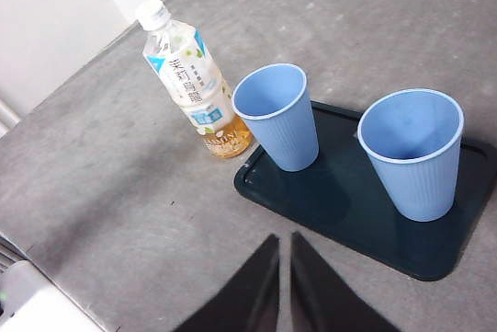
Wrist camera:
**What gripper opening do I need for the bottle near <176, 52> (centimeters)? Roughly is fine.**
It's about 6 cm across.

